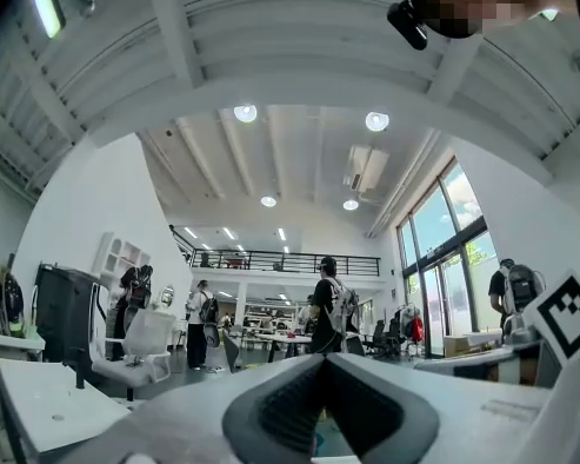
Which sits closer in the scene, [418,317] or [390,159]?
[418,317]

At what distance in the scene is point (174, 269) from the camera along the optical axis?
155.47 inches

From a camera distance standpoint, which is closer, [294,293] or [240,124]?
[240,124]

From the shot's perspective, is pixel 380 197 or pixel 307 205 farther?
pixel 307 205

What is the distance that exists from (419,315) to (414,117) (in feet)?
14.361

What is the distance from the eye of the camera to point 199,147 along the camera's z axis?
544.1cm

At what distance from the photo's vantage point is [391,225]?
5455 millimetres

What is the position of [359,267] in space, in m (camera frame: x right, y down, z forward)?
(2.427, 1.230, 5.781)

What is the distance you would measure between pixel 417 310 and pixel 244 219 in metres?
6.593

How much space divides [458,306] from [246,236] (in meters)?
7.309

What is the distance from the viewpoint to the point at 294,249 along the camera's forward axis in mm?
7165

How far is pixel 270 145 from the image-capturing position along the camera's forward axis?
526.2cm

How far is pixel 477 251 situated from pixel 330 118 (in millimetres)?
4432

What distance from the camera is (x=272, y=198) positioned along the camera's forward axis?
18.962 ft

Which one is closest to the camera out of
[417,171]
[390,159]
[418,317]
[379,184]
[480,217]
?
[480,217]

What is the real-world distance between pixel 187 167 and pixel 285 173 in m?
3.558

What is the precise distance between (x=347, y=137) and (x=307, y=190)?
2.492 meters

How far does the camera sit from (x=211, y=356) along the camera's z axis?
3.378m

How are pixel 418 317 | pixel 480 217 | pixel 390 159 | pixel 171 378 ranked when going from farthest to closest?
1. pixel 390 159
2. pixel 418 317
3. pixel 480 217
4. pixel 171 378

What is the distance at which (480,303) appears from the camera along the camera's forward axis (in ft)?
6.299

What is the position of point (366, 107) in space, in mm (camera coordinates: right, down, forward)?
(511, -921, 1104)

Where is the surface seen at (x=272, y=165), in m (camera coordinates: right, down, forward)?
(-0.610, -2.217, 5.900)

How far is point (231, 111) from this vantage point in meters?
4.366
